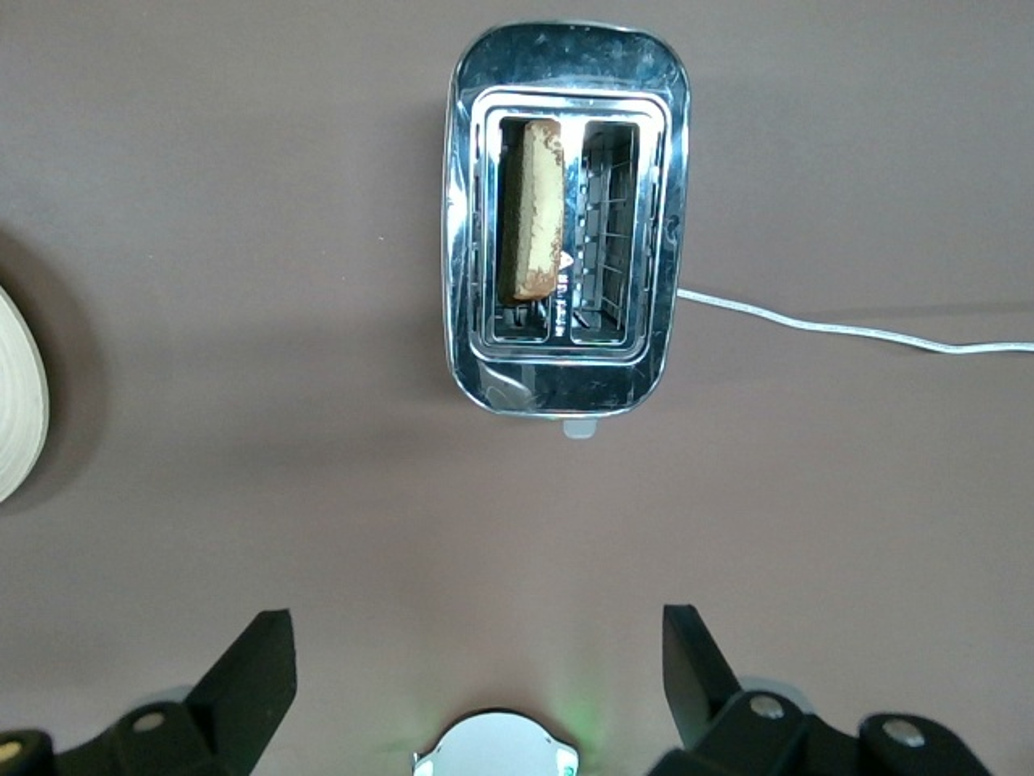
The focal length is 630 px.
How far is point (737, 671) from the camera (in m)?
0.70
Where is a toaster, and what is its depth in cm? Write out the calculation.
Pixel: (566, 372)
Edge pixels: (444, 215), (682, 225)
Apparent size = sqrt((682 - 444)**2 + (225 - 215)**2) = 238 px
Real size ~ 15.3 cm
Depth = focal length * real size / apparent size = 630 * 15.3 / 238 = 40.5 cm
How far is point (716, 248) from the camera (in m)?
0.58
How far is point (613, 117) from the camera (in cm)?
38.0
